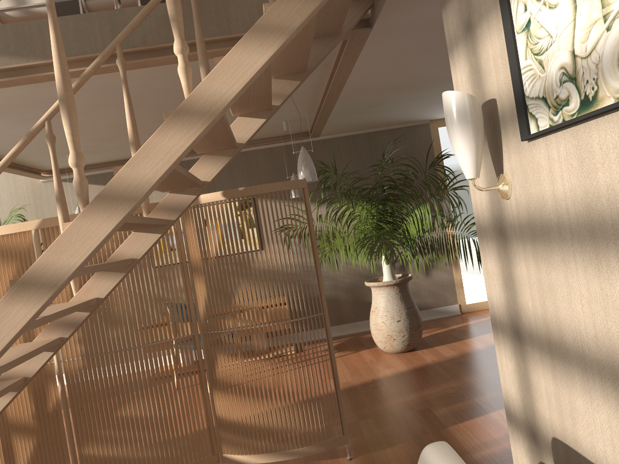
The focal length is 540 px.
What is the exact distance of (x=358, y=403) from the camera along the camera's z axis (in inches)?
158

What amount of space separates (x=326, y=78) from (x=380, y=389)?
2.48 meters

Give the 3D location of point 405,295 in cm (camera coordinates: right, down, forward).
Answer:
(93, 62, 518)

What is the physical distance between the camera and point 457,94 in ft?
5.21

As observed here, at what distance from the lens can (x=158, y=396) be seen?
2993 millimetres

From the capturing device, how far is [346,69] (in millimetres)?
3726

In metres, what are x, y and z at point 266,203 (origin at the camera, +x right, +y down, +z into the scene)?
(-0.24, -0.16, 2.99)

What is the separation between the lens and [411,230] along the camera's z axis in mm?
5085

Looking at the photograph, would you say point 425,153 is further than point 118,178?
Yes

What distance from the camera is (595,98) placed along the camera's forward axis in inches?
44.4

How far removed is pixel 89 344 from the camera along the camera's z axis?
2.92m

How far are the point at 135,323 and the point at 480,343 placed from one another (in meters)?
3.41

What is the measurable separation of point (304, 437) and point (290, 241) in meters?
1.11

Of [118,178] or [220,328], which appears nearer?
[118,178]

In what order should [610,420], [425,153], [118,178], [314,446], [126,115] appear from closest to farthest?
[610,420] < [118,178] < [126,115] < [314,446] < [425,153]

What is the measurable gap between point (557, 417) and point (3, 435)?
286 cm

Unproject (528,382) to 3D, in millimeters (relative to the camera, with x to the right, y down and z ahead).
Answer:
(702, 483, 1716)

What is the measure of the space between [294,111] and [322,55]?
2335 millimetres

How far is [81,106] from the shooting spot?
3831 mm

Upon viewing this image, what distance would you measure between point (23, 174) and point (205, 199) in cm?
372

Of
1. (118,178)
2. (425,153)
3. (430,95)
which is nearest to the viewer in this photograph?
(118,178)

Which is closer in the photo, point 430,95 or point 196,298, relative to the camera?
point 196,298

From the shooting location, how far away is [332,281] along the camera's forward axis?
6.48m
